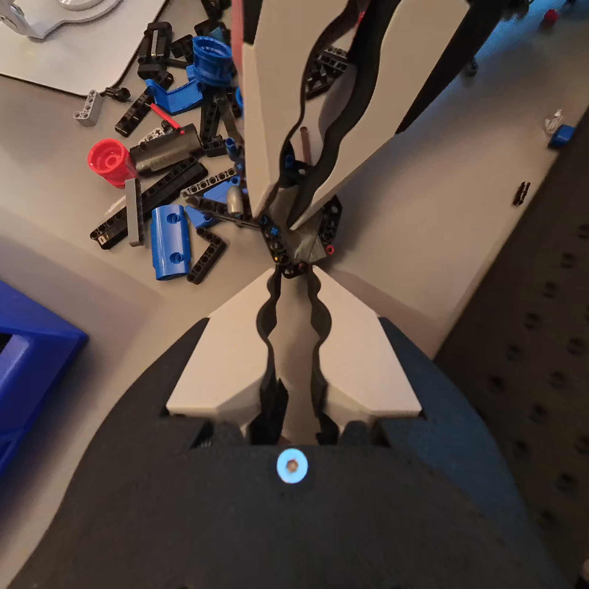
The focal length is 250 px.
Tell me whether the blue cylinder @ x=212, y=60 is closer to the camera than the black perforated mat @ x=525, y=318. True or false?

false

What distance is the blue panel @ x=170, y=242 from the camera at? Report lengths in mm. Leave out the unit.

182

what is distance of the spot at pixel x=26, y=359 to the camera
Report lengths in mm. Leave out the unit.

132

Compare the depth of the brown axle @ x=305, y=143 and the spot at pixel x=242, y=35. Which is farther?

brown axle @ x=305, y=143

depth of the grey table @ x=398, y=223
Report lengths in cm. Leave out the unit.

18

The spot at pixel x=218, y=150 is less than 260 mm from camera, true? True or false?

true

